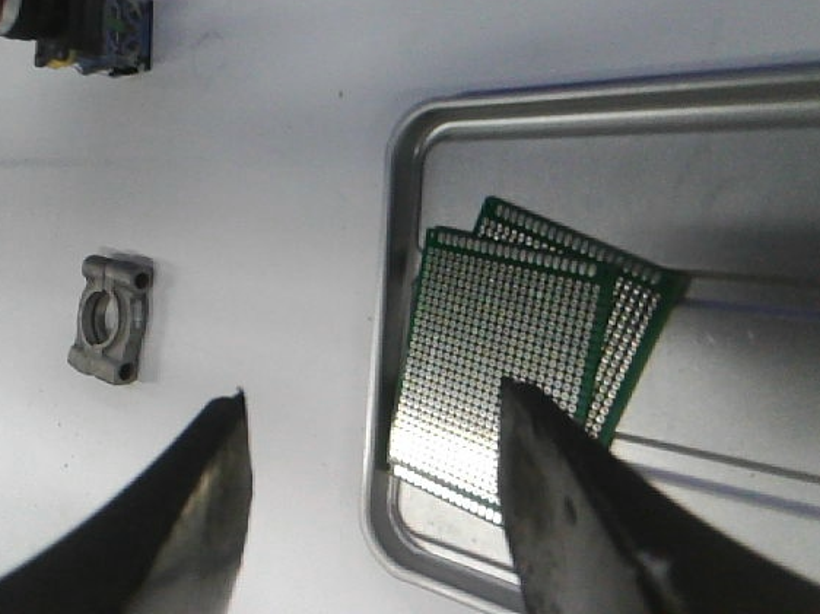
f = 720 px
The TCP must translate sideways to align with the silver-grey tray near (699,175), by 83 millimeters right.
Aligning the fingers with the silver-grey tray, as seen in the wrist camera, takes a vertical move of 23 millimeters up.
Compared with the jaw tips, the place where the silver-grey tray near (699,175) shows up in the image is higher.
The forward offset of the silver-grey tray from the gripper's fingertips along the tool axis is 81 millimeters.
